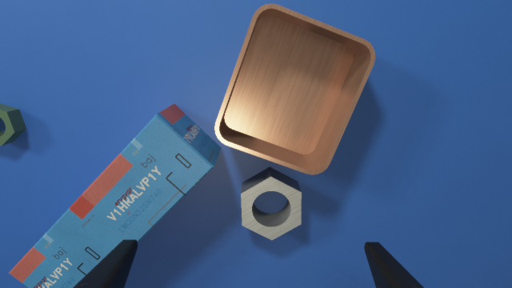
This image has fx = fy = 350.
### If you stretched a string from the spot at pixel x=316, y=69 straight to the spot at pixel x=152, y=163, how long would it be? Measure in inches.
3.8

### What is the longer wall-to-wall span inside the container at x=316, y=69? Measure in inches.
2.5

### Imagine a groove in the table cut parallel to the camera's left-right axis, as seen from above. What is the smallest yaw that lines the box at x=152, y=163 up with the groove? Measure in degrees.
45

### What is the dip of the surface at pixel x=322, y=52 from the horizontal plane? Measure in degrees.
0

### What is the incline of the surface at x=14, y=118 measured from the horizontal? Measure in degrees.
90

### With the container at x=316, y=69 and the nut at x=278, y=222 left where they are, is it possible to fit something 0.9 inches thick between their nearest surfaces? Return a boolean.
false

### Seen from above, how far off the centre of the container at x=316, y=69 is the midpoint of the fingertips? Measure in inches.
2.4

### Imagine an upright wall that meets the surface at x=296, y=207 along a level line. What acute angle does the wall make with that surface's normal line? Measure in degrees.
0

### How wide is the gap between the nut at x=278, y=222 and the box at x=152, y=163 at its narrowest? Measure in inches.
0.9

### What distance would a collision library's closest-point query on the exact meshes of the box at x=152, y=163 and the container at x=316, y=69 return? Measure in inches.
0.4

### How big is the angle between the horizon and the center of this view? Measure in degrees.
76

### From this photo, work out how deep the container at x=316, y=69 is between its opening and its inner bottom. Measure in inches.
1.1

